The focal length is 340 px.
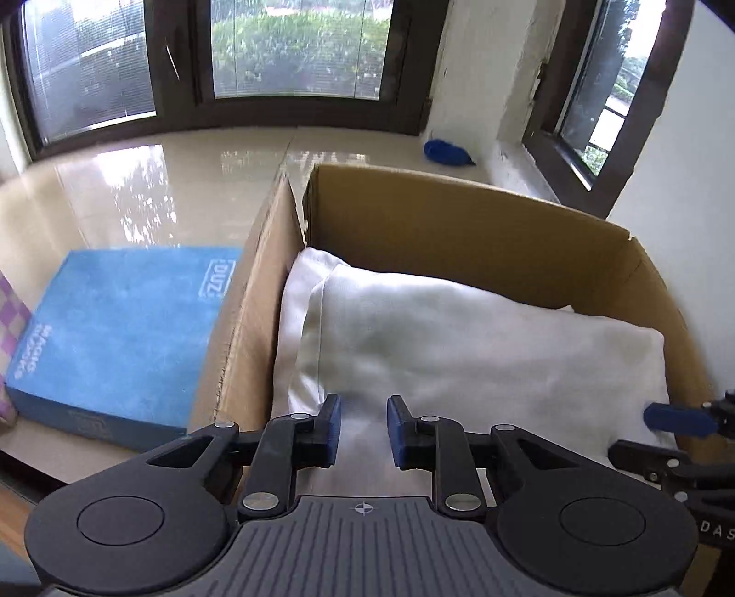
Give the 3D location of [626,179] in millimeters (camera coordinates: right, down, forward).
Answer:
(385, -206, 386)

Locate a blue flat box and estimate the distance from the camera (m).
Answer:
(120, 331), 0.258 m

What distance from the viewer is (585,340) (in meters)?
0.178

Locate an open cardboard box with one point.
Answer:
[459, 220]

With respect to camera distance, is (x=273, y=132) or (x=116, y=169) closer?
(x=116, y=169)

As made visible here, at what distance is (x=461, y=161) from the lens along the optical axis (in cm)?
89.6

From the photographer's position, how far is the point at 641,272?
0.242m

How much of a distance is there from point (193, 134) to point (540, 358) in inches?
40.86

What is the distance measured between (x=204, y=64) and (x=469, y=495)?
1.170m

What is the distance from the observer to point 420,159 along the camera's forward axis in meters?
0.855

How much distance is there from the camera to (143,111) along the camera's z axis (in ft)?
2.679

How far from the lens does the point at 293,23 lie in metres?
0.700

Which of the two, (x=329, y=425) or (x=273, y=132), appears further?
(x=273, y=132)

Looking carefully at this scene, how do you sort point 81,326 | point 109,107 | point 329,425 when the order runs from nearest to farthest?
point 329,425
point 81,326
point 109,107

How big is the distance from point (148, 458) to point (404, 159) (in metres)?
0.897

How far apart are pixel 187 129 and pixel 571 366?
1.135 m

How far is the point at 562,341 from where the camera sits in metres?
0.177

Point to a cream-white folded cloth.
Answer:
[459, 340]

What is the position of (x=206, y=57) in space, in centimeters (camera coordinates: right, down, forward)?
(-48.5, -77.4, 73.1)

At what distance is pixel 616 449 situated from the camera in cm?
16.1
